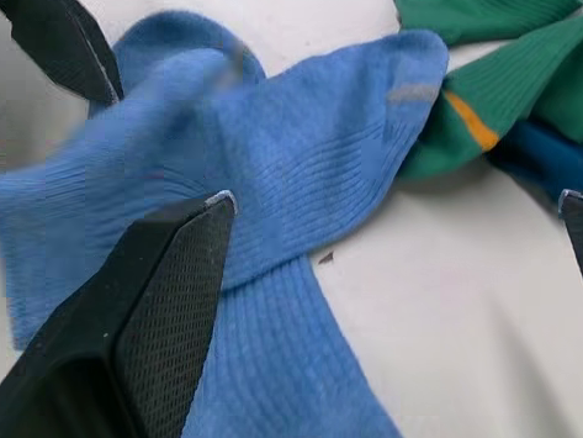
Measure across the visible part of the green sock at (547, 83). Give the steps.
Real size ≈ 4.9 cm
Edges: (532, 33), (563, 133)
Size in the image = sqrt((563 - 532)^2 + (133 - 33)^2) = 105 px
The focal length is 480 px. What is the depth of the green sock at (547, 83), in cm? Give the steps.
Depth = focal length * real size / size in the image = 480 * 4.9 / 105 = 22.4 cm
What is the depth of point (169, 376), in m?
0.069
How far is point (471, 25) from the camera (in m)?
0.271
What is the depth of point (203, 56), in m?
0.175
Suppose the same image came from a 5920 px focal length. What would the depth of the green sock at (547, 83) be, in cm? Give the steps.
Depth = focal length * real size / size in the image = 5920 * 4.9 / 105 = 276.3 cm
